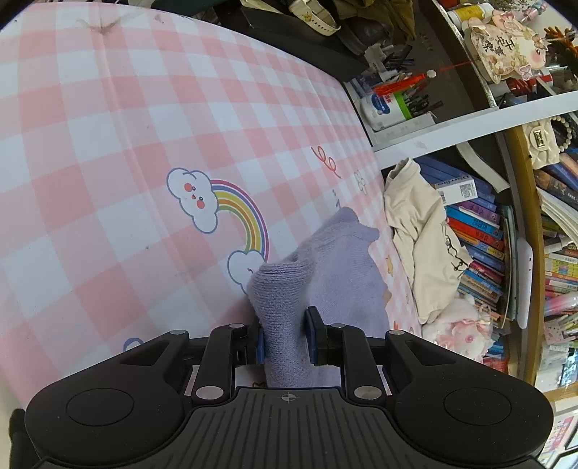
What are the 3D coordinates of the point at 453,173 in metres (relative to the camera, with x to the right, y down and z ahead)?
(0.365, -0.169, 0.506)

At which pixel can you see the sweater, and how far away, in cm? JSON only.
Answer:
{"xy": [289, 296], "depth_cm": 12.7}

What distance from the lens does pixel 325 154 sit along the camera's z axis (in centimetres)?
30.1

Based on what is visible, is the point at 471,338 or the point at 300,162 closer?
the point at 300,162

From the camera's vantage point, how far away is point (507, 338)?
607 mm

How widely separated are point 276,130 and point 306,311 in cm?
16.9

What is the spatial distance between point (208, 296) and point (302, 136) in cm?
19.9

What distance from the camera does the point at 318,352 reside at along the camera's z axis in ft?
0.331

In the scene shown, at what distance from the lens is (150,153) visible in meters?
0.122

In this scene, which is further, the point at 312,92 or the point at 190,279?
the point at 312,92

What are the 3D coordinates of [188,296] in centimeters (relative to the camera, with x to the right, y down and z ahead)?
(-5.0, 2.3, 12.6)

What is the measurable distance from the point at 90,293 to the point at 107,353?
0.025m

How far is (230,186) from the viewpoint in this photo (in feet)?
0.547

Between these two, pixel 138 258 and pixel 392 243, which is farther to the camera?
pixel 392 243

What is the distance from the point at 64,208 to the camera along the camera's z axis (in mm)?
82

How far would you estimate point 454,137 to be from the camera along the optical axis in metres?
0.408

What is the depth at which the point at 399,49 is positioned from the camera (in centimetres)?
51.0

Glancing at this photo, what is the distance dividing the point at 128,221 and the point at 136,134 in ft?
0.160
